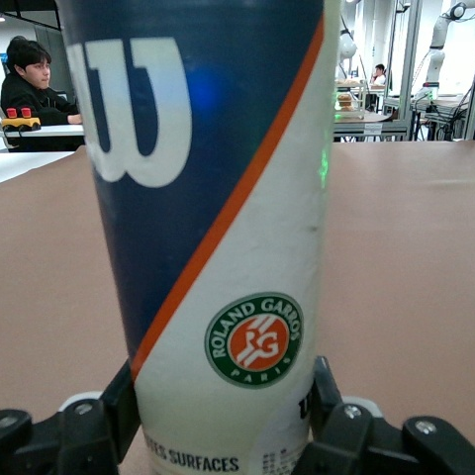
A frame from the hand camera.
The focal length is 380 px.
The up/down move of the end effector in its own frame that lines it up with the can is 98 mm up.
